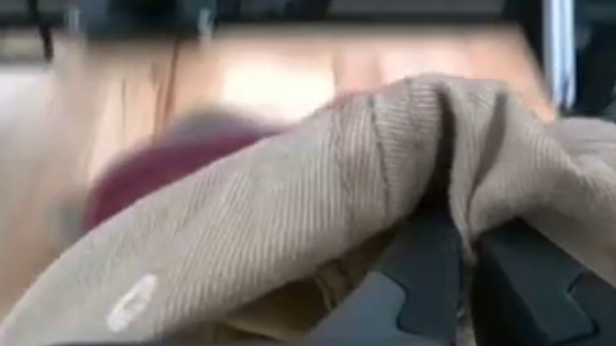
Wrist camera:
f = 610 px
Seen from the camera, the spot at (133,195) lies further off than the spot at (173,229) by about 24.9 centimeters.
The spot at (566,161) is at a depth of 8.7 centimeters.
The distance from the camera to the spot at (455,173) exceeds that to the spot at (454,303) by 2.5 centimeters.
The spot at (455,173) and the spot at (96,161) sit about 42.5 centimeters from each other.
